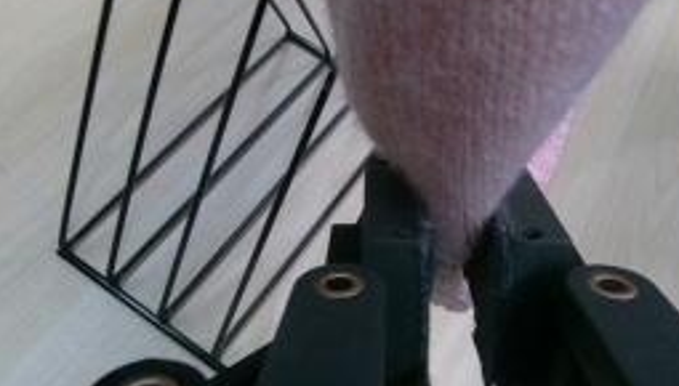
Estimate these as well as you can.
Which one is closer to the lens, the spot at (11,70) or the spot at (427,97), in this image?
Answer: spot at (427,97)
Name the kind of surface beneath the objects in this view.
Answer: A pale wood-grain surface.
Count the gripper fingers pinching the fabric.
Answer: There are two gripper fingers.
From where the camera sits, does the spot at (264,131) lie nearer than the spot at (414,43)? Return a boolean.
Answer: False
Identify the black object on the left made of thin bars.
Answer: It is a black wire rack or basket.
Measure how much further back the spot at (653,94) is relative to the spot at pixel (477,62). Give it in m. Digits only.
Answer: 0.331
How far into the scene is the spot at (672,105), counting from the camera? Give it in m. Digits only.
Answer: 0.398
